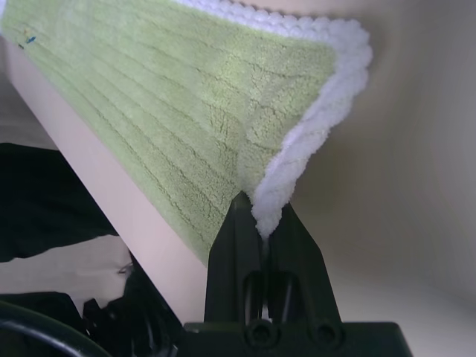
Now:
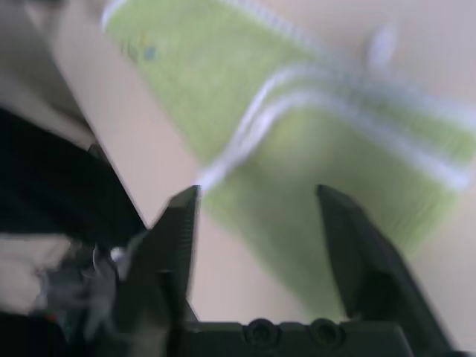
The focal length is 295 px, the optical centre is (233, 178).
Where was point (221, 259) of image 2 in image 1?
[120, 184]
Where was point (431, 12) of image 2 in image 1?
out of view
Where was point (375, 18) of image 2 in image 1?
out of view
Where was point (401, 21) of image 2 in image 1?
out of view
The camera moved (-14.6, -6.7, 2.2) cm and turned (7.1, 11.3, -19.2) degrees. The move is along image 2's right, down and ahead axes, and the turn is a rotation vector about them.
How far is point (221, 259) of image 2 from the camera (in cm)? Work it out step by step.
Match in image 1: (120, 184)
Lens distortion: small
With the camera's turn undone = (120, 184) rotated by (-7.1, -11.3, 19.2) degrees = (46, 171)
Disparity in x = 46 - 221 = -175 px
Pixels from centre = 46 - 233 = -187 px
Depth = (focal length × move right - pixels from centre × move ahead) / disparity = (295 × (-14.6) - (-187) × 2.2) / (-175) = (-4307 - (-411.4)) / (-175) = -3895.6 / (-175) = 22.3 cm
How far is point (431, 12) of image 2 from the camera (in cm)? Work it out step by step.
Match in image 1: out of view, so can't triangulate
Depth ≈ 16.6 cm
